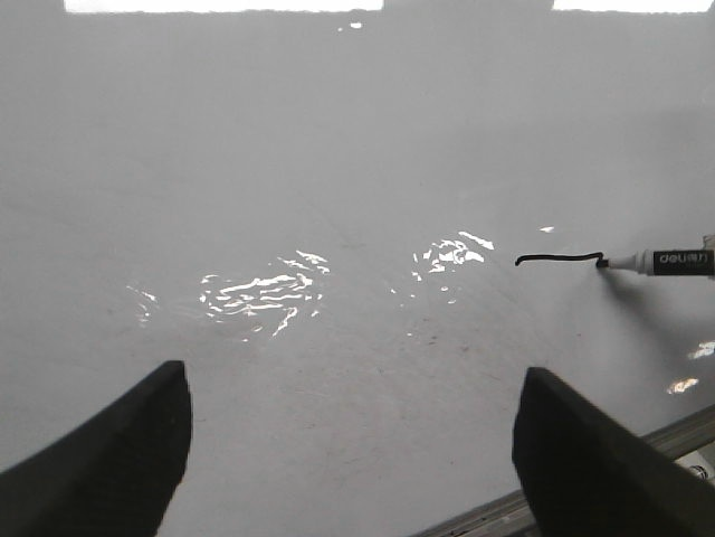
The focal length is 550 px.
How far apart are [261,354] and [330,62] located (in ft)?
0.45

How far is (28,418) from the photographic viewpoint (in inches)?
7.88

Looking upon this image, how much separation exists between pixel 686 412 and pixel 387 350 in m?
0.22

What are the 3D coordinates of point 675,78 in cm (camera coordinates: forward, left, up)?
(35.8, -20.4, 10.7)

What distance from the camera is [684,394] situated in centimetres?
35.2

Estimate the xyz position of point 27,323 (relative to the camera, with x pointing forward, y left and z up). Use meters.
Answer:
(0.201, 0.120, -0.028)

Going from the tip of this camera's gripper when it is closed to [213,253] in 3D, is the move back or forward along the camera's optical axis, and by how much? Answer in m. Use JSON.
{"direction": "forward", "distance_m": 0.115}

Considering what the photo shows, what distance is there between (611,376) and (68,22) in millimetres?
327

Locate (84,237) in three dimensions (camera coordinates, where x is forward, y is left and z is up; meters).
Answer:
(0.211, 0.104, 0.003)

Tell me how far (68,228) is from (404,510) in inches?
7.73

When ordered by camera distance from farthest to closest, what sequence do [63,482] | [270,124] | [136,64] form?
[270,124]
[136,64]
[63,482]

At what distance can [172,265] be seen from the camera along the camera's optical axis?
0.22m

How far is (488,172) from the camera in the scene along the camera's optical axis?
11.63 inches

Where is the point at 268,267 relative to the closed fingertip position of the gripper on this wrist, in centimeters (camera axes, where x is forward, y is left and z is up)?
(12.5, 3.9, 2.4)

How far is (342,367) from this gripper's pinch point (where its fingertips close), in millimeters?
141

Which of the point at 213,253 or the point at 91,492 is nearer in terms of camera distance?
the point at 91,492

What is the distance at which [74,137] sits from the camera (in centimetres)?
21.0

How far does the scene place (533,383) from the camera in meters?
0.11

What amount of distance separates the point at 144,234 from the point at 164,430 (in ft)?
0.46

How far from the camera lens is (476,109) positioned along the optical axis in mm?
293

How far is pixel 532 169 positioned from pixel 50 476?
11.12 inches

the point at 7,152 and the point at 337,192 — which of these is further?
the point at 337,192

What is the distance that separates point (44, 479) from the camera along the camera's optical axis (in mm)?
70

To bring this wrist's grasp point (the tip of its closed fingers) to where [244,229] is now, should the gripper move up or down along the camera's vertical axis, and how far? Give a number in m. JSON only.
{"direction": "up", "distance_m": 0.040}

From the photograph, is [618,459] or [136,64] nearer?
[618,459]

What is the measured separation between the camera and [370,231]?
0.865 feet

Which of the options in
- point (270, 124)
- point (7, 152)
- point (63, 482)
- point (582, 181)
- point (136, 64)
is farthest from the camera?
point (582, 181)
